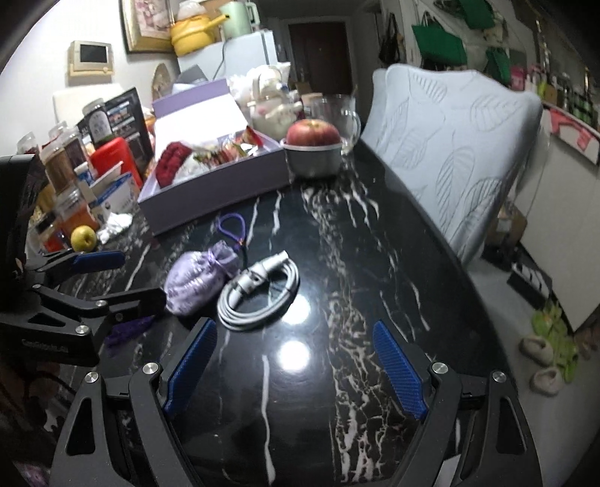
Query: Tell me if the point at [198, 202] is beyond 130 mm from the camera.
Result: yes
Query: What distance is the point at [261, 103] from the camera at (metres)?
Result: 0.426 m
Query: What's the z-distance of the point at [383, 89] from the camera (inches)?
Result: 29.5 in
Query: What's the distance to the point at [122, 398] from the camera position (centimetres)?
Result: 5.4 cm
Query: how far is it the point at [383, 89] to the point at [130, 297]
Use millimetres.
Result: 1085 mm
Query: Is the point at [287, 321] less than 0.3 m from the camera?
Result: yes
